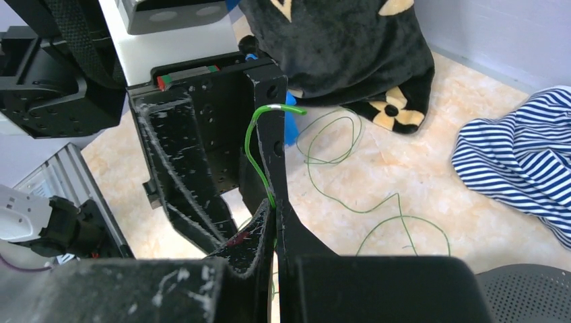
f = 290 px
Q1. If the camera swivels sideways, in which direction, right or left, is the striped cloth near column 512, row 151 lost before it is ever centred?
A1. Left

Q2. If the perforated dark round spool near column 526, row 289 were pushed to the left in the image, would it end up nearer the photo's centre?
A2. Yes

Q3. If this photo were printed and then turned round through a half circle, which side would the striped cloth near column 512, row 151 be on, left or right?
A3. Left

